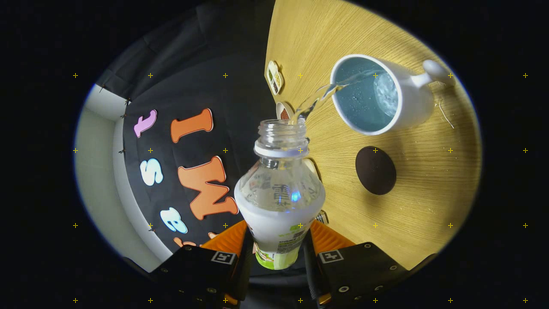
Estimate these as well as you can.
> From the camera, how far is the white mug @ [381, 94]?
Looks like 153 mm.
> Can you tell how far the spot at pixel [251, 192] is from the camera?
Somewhere near 83 mm.
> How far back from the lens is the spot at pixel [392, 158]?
Close to 202 mm.
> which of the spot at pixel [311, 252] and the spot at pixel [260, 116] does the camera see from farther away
I'd go with the spot at pixel [260, 116].
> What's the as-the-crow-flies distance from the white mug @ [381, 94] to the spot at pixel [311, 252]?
I get 252 mm.
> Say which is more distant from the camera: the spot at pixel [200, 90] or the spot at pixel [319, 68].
The spot at pixel [200, 90], I'd say.
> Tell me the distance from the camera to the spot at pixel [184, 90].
Its depth is about 711 mm.
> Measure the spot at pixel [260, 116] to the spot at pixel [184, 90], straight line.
It comes to 633 mm.
